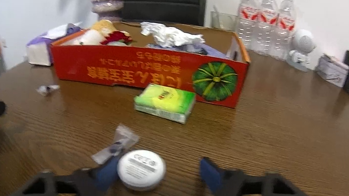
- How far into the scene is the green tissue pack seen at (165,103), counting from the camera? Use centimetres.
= 21.6
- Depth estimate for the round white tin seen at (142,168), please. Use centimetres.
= 15.3
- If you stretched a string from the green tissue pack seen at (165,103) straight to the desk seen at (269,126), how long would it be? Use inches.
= 5.8
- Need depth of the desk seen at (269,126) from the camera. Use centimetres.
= 21.6
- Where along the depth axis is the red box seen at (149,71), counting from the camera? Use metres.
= 0.249
